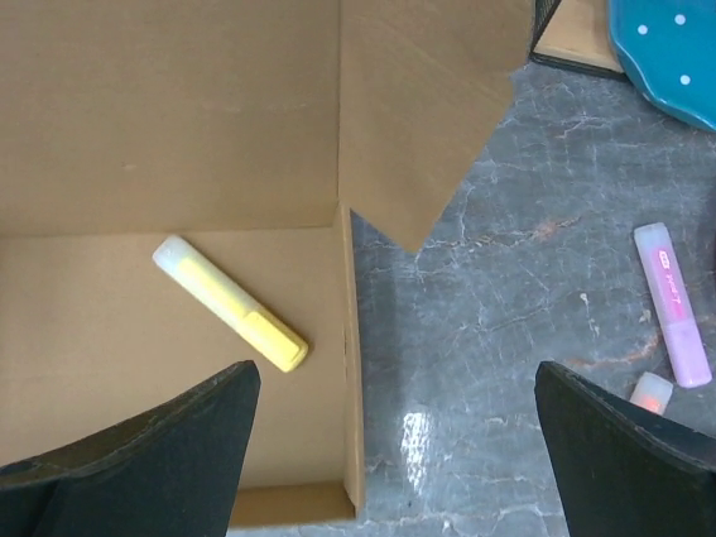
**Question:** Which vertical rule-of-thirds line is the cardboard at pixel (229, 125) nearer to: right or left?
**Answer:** Left

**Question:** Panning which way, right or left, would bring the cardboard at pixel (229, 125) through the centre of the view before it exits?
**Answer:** Left

